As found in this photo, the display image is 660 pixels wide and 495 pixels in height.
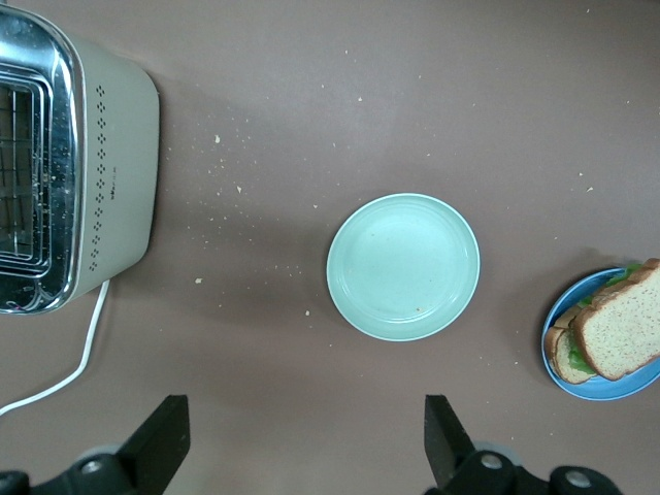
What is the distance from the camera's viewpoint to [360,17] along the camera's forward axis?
0.464 meters

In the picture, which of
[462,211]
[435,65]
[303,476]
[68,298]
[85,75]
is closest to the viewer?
[85,75]

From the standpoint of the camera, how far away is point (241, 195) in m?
0.508

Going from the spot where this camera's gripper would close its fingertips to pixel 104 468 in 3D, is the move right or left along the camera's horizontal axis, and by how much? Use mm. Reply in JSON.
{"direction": "left", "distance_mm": 49}

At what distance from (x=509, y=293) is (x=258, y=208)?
363 mm

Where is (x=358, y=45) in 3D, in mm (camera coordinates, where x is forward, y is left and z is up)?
(472, -30, 245)

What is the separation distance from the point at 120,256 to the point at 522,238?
1.627 feet

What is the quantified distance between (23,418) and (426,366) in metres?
0.587

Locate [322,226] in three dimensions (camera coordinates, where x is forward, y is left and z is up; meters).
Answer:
(0.522, 0.015, 0.034)

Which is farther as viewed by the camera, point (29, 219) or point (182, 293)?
point (182, 293)

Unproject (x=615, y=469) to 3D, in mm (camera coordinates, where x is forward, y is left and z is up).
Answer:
(632, -448, -346)

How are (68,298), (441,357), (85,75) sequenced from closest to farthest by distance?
1. (85,75)
2. (68,298)
3. (441,357)

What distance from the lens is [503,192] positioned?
0.520m

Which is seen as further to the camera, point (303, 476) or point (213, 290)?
point (303, 476)

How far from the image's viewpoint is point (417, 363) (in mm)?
575

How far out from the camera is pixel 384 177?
1.674 ft

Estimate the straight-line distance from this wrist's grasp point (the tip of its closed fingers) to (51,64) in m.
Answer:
0.316

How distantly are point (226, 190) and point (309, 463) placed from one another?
1.403ft

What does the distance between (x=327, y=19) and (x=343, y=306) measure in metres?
0.352

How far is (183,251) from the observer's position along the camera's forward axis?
522 mm

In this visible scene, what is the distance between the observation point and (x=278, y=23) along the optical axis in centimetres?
46.3

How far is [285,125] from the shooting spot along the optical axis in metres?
0.490

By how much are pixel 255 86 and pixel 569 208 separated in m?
0.435

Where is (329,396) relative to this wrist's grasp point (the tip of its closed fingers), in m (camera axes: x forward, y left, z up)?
(0.418, -0.005, -0.149)

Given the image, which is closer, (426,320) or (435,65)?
(435,65)

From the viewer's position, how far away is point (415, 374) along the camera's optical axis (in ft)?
1.901

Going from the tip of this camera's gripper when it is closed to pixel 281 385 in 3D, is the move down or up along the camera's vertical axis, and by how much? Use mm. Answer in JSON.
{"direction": "down", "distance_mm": 130}
